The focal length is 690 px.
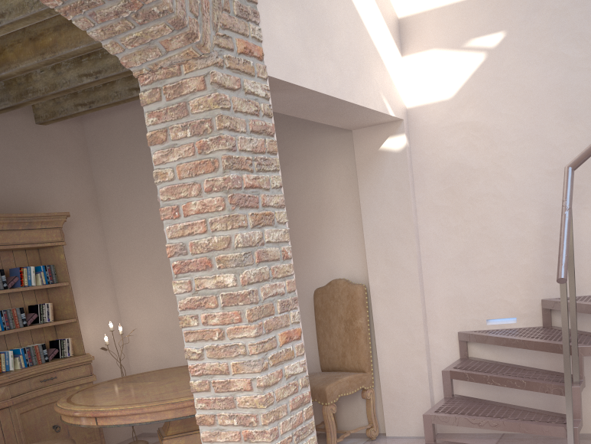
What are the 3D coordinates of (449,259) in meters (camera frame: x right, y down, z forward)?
(1.09, 0.25, 4.95)

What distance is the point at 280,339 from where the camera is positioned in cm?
318

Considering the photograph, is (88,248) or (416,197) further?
(88,248)

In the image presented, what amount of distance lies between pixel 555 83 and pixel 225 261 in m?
2.69

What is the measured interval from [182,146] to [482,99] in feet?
8.08

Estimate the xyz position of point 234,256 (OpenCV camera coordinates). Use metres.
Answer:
(-0.26, 0.15, 3.03)

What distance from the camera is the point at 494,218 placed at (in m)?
4.81

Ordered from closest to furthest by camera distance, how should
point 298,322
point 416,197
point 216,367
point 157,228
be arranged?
point 216,367 → point 298,322 → point 416,197 → point 157,228

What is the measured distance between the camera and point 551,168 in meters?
4.64

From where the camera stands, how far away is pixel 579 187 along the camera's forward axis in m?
4.55

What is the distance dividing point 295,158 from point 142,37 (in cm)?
259

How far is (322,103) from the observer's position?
4.20m

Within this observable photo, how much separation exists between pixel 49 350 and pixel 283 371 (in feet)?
9.89

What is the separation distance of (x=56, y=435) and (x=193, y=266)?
2.88 metres

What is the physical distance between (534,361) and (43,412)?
11.9ft

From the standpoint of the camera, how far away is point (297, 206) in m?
5.53

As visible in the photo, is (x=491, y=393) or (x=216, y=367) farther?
(x=491, y=393)

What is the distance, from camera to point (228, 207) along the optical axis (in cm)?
305

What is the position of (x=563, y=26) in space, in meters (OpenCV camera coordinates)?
(1.64, -1.16, 4.62)

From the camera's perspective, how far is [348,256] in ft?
17.5

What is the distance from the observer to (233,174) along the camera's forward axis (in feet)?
10.0

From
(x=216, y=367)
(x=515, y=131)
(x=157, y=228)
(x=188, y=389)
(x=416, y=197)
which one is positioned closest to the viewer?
(x=216, y=367)

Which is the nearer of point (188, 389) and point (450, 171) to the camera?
point (188, 389)
